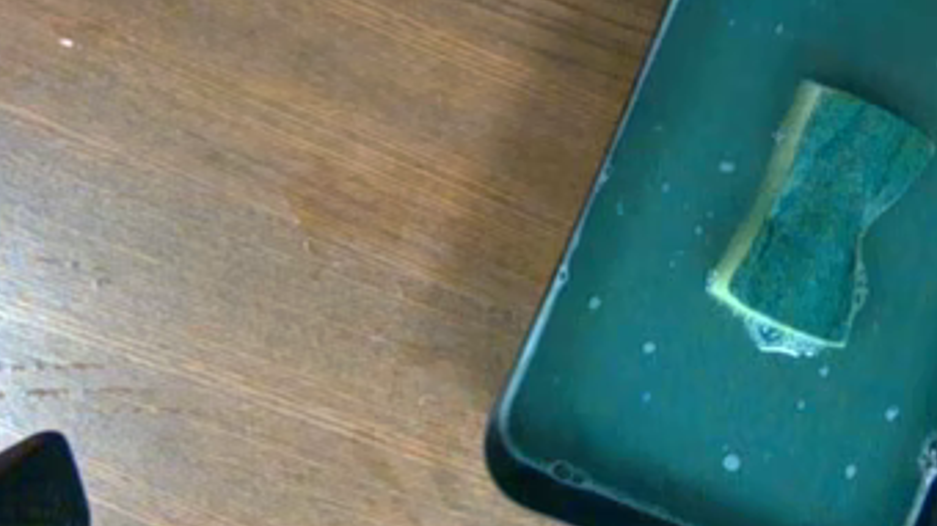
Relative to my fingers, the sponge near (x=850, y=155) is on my right.
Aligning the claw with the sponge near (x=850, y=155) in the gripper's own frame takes 0.123 meters right and 0.077 meters down.
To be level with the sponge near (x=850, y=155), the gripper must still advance 0.241 meters.
